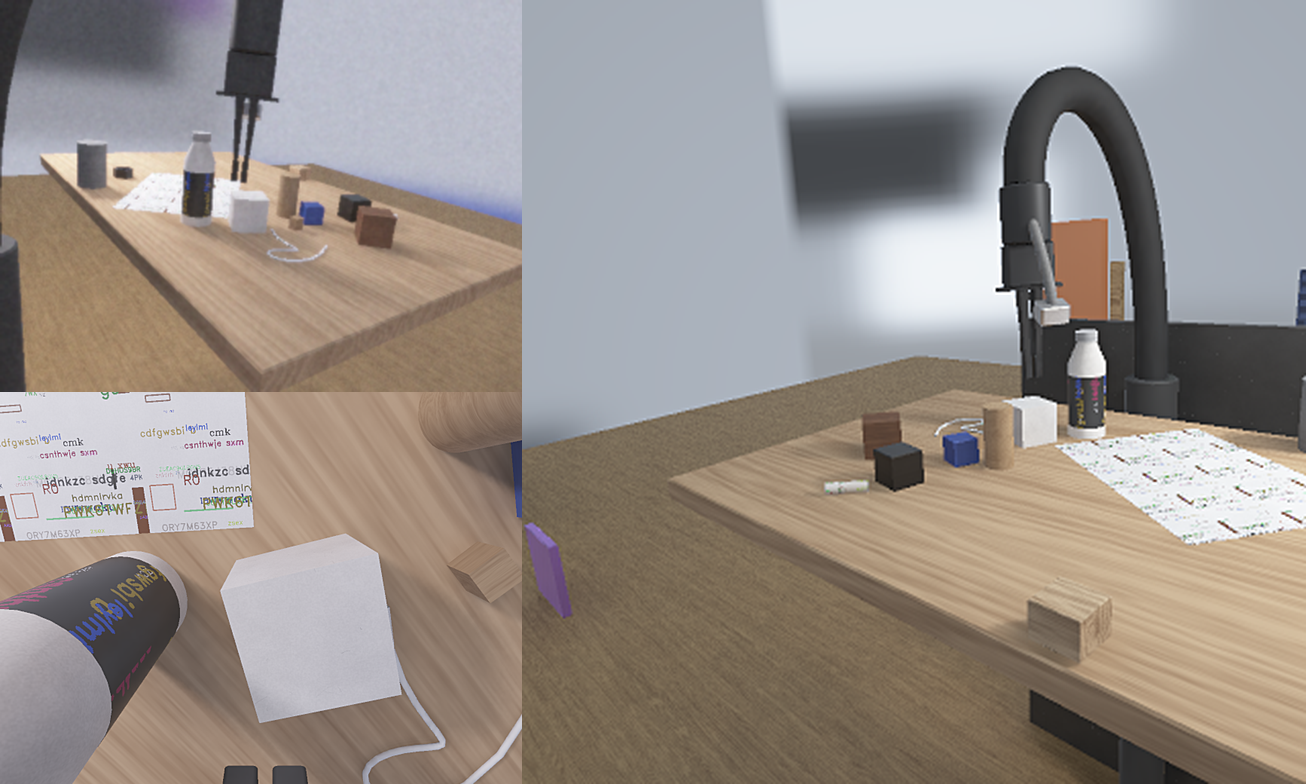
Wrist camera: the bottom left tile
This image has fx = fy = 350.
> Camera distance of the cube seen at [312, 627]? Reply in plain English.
The cube seen at [312, 627] has a depth from the camera of 123mm.
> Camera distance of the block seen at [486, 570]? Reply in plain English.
The block seen at [486, 570] has a depth from the camera of 150mm.
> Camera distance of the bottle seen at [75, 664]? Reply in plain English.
The bottle seen at [75, 664] has a depth from the camera of 85mm.
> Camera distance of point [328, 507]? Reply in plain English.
Point [328, 507] has a depth from the camera of 165mm.
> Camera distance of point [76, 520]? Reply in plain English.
Point [76, 520] has a depth from the camera of 171mm.
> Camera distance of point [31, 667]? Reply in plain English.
Point [31, 667] has a depth from the camera of 76mm.
